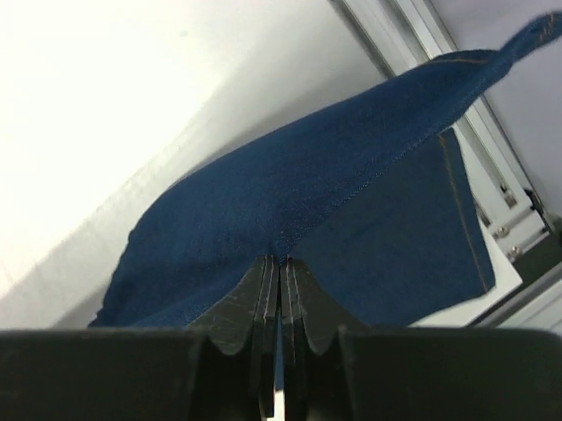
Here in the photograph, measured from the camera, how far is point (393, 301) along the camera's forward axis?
0.342m

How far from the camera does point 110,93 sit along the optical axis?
0.855 feet

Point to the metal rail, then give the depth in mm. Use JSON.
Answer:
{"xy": [414, 25], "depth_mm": 293}

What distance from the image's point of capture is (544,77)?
0.877 ft

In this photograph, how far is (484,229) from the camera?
34.4 centimetres

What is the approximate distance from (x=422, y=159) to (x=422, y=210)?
44 mm

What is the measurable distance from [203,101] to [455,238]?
23.8 cm

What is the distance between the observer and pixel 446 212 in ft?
1.077

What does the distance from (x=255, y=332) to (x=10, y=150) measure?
0.268 m

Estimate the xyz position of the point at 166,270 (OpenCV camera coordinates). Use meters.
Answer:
(-0.082, 0.043, 0.278)

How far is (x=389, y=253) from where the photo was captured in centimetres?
32.8

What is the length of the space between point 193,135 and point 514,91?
0.822 ft

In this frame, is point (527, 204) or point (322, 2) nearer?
point (322, 2)

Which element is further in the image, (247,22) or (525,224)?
(525,224)

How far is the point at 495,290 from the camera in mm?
362

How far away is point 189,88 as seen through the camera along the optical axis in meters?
0.267

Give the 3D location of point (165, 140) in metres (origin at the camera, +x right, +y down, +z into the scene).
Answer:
(-0.082, -0.049, 0.276)

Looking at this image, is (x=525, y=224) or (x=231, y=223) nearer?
(x=231, y=223)
